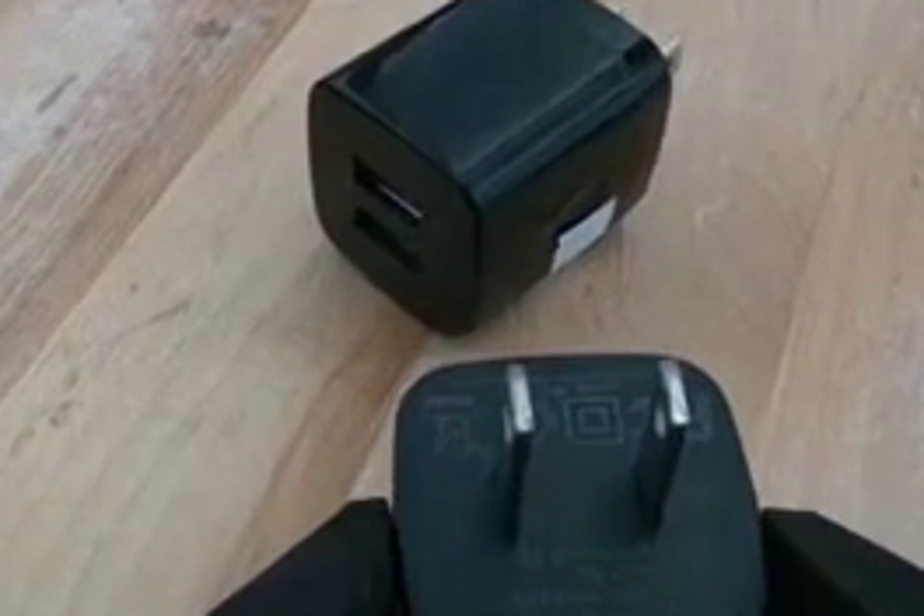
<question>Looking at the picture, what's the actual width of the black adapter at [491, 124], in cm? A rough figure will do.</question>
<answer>roughly 5 centimetres</answer>
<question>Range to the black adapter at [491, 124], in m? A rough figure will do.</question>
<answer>roughly 0.14 metres</answer>
